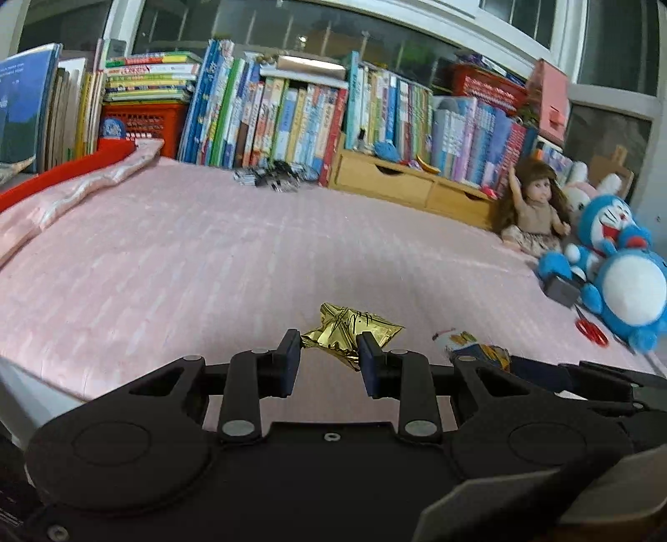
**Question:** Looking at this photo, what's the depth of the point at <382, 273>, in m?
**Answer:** Approximately 0.375 m

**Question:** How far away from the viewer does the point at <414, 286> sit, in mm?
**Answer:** Approximately 364 mm

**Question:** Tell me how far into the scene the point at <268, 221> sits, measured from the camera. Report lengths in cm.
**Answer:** Approximately 43.0 cm

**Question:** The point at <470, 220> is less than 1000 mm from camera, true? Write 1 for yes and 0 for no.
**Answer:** 1

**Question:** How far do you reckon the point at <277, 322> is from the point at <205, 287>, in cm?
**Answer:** Approximately 7.6 cm

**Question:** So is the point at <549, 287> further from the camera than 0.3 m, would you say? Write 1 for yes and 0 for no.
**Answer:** 1

